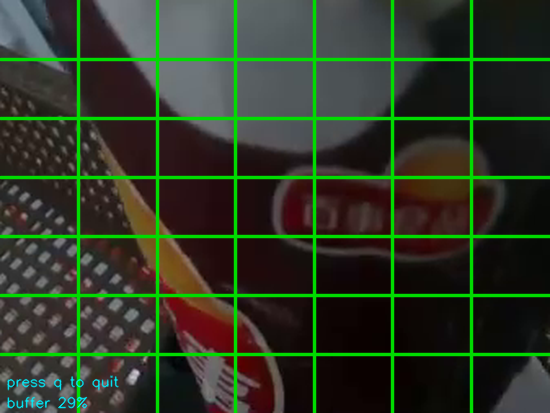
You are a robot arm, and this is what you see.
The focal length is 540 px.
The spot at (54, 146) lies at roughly 11.1 inches from the camera.
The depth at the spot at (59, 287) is 11.7 inches.
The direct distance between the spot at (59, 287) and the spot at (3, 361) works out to 1.9 inches.
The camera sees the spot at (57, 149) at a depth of 11.1 inches.
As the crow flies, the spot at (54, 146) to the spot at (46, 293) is 3.2 inches.
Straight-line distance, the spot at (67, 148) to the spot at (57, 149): 0.4 inches.
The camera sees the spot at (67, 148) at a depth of 10.8 inches.
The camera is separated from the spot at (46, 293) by 11.7 inches.
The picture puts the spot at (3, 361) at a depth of 10.9 inches.
